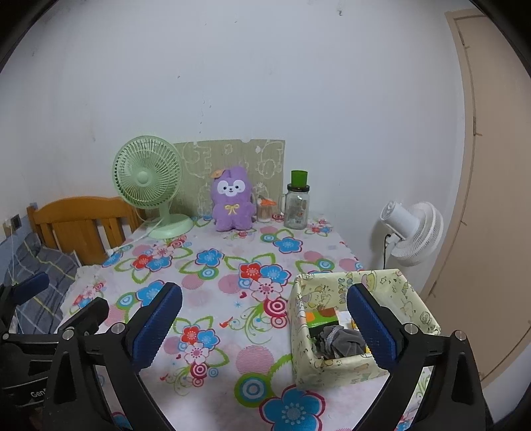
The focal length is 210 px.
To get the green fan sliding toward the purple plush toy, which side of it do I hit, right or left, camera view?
left

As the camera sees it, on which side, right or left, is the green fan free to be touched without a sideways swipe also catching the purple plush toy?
left

